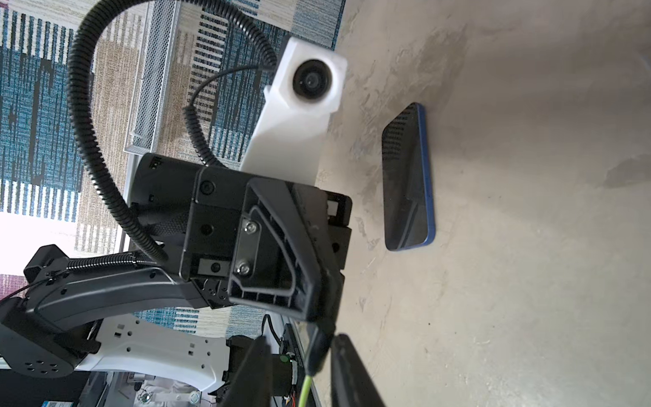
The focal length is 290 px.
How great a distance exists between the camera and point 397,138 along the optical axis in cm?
35.5

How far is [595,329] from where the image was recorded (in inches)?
6.61

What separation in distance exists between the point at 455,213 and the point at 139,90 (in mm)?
690

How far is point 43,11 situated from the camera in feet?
1.691

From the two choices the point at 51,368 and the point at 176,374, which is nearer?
the point at 51,368

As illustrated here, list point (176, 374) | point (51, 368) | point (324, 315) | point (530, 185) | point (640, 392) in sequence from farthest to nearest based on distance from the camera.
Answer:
point (176, 374), point (51, 368), point (530, 185), point (640, 392), point (324, 315)

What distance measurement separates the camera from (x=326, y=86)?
0.160m

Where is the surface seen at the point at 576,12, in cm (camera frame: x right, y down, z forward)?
(16.5, -11.9, 20.0)

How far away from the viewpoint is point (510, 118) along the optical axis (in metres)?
0.232

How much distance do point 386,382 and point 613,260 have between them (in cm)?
22.7

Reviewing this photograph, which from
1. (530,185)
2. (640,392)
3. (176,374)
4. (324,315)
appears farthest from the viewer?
(176,374)

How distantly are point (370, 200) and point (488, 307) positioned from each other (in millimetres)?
205

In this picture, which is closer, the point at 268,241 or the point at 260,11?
the point at 268,241

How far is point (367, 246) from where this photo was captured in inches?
15.56

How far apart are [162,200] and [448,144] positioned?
0.854 ft

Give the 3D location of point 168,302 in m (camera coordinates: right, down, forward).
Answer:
(-0.164, 0.095, 0.286)

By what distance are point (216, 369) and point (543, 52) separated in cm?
52.0

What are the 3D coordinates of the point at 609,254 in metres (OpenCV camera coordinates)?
(0.150, 0.025, 0.168)

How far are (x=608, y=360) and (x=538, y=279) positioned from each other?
4.7 centimetres

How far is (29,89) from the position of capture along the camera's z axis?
540 millimetres

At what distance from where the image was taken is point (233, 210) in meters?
0.171

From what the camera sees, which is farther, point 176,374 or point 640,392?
point 176,374

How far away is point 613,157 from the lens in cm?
17.2
